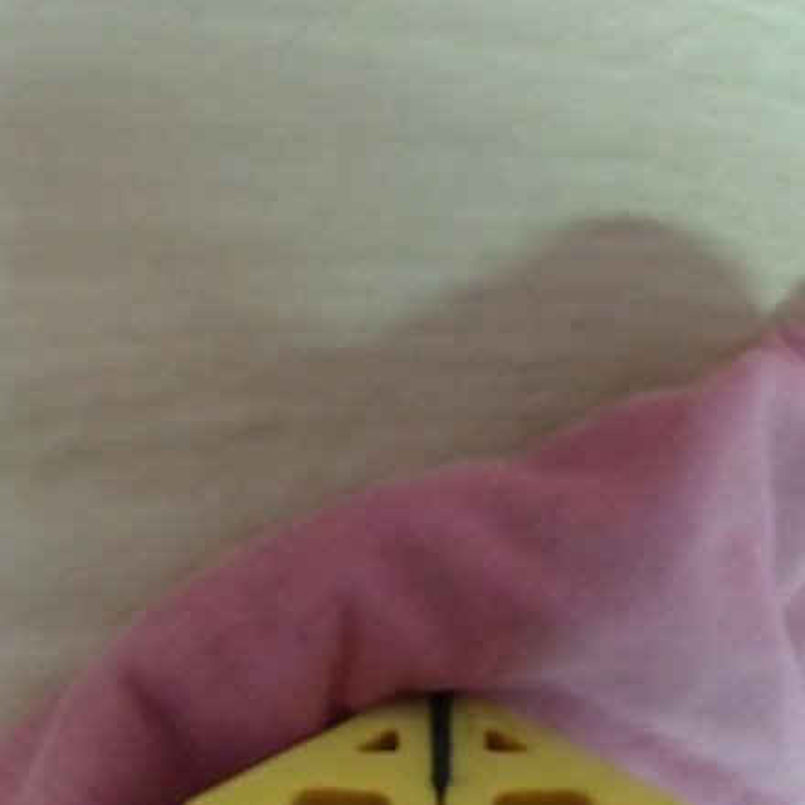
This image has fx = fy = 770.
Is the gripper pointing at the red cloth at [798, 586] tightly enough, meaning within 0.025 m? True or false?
false
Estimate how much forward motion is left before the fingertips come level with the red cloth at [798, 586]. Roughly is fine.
0.02 m or so.
